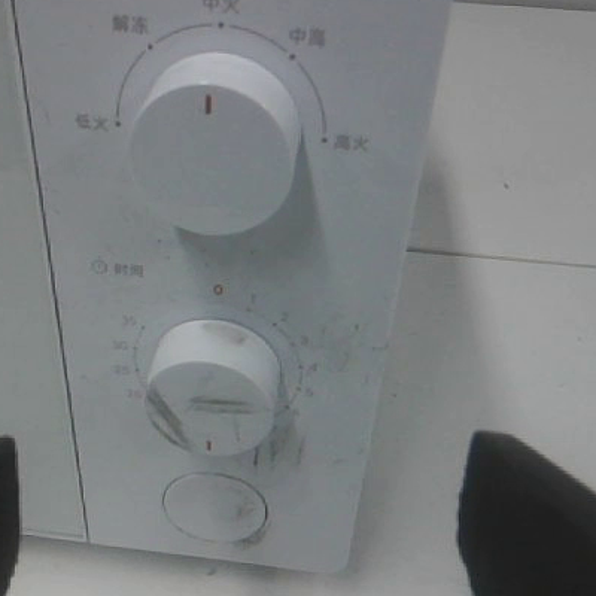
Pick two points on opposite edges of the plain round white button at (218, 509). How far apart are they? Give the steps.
Real size: about 3.5 cm
Opposite edges: (164, 497), (266, 520)
Size in pixels = sqrt((266 - 164)^2 + (520 - 497)^2) = 105 px
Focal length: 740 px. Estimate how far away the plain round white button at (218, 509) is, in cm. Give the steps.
Depth = focal length * real size / size in pixels = 740 * 3.5 / 105 = 24.7 cm
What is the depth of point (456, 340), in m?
0.405
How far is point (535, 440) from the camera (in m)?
0.348
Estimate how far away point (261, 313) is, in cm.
20.0
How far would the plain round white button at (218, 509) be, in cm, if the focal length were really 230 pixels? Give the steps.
Depth = focal length * real size / size in pixels = 230 * 3.5 / 105 = 7.7 cm
